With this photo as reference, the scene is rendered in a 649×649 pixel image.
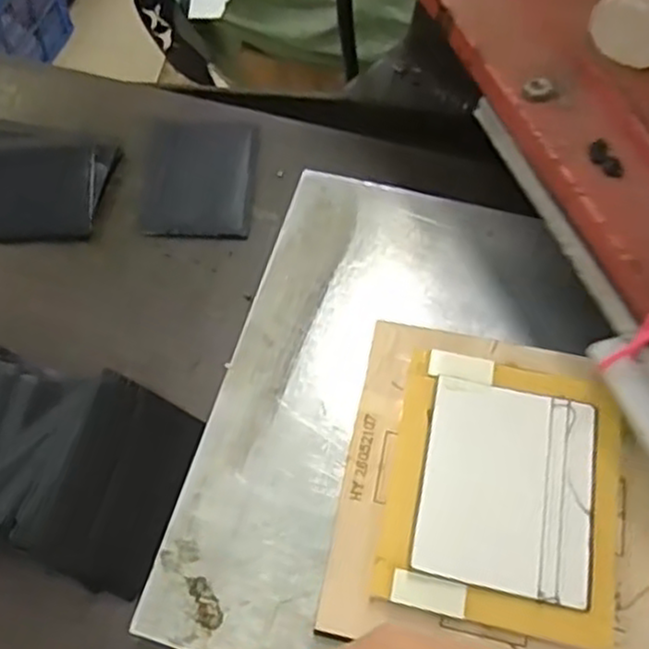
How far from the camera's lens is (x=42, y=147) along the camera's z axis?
0.54 metres

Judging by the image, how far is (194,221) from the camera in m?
0.53

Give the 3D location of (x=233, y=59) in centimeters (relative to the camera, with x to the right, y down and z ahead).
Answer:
(-14.5, -41.4, 118.3)

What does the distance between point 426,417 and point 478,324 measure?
92 millimetres

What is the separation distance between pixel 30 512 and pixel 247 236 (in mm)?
242

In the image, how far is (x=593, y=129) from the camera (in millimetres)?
413

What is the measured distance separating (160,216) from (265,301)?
11.8cm

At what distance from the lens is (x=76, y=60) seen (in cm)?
212.8

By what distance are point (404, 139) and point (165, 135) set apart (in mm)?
245

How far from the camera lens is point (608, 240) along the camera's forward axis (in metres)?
0.39

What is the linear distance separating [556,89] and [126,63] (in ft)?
6.49

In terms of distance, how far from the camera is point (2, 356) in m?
0.45

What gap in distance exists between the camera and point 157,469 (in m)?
0.42

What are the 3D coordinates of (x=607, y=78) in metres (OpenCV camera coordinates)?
(0.149, -0.130, 0.419)

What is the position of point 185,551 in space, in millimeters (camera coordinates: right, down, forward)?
(-74, 122, 385)

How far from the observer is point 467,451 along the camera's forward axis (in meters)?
0.39

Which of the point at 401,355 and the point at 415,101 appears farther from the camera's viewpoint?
the point at 415,101

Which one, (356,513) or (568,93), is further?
(568,93)

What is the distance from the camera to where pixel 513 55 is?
0.45 m

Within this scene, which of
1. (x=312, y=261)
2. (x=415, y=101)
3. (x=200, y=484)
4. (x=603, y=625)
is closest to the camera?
(x=603, y=625)

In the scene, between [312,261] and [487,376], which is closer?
[487,376]

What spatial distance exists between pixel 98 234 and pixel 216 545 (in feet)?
0.83

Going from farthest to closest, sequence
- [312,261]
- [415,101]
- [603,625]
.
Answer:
[415,101] > [312,261] > [603,625]
